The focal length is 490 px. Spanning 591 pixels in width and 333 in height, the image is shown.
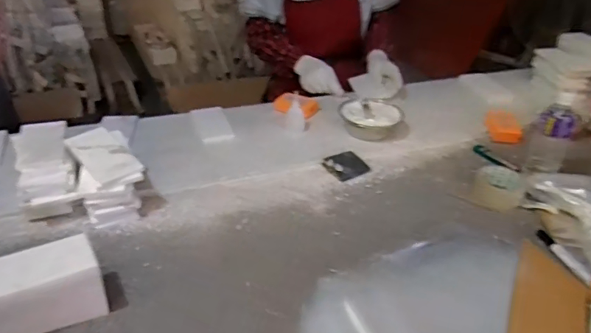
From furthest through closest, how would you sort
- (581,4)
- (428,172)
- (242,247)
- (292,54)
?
(581,4) → (292,54) → (428,172) → (242,247)

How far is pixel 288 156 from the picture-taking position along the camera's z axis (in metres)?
1.130

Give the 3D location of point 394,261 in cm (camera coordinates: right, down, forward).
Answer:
(16.0, 15.4, 80.1)

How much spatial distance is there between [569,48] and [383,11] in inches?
22.50

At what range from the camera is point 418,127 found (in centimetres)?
127.4

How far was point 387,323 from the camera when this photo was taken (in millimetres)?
677

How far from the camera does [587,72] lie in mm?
1370

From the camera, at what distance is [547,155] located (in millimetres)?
1031

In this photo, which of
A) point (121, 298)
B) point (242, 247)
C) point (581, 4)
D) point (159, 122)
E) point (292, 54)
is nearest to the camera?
point (121, 298)

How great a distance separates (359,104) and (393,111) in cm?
8.7

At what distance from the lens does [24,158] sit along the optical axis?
0.845m

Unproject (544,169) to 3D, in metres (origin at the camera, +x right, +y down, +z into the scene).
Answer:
(0.519, 0.007, 1.029)

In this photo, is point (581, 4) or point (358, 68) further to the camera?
point (581, 4)

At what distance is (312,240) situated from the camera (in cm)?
87.5

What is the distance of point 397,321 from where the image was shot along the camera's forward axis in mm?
680

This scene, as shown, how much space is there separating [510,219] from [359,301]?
0.401 metres

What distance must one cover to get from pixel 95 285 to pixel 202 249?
196mm

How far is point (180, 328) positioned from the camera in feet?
2.278

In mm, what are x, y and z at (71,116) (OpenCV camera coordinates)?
(-733, -165, 1616)

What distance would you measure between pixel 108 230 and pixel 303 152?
1.519 feet

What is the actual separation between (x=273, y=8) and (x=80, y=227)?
0.917 metres

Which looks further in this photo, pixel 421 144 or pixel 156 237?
pixel 421 144

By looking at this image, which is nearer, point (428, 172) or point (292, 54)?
point (428, 172)
